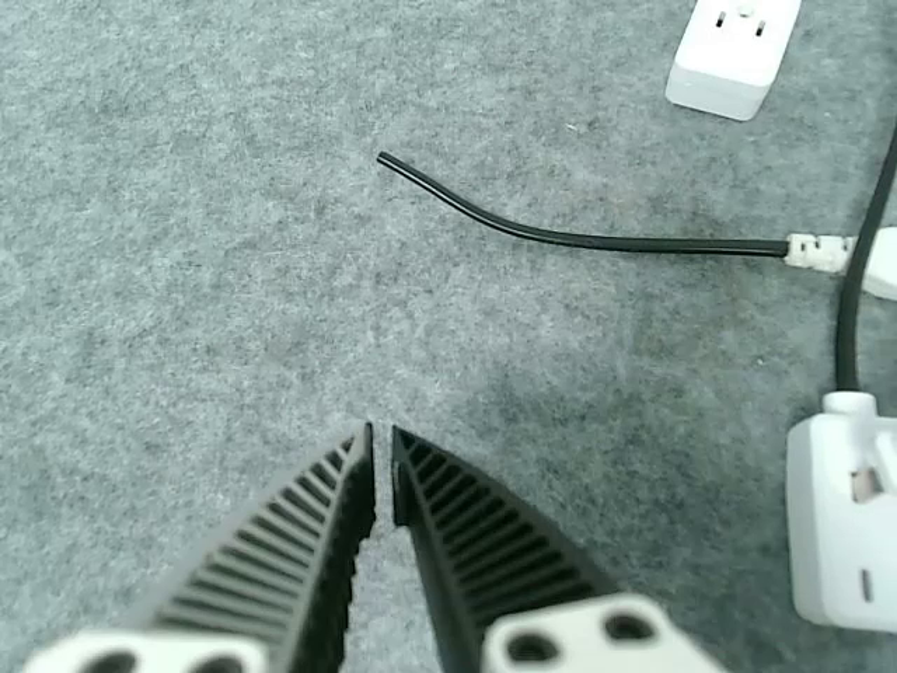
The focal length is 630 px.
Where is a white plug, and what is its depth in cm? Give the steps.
Pixel: (733, 45)
Edges: (684, 34), (778, 65)
Apparent span = sqrt((778 - 684)^2 + (65 - 34)^2) = 99 px
True span: about 2.9 cm
Distance from the camera = focal length * true span / apparent span = 630 * 2.9 / 99 = 18.5 cm
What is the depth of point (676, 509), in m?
0.171
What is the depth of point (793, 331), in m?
0.182
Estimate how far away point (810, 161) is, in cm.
19.8
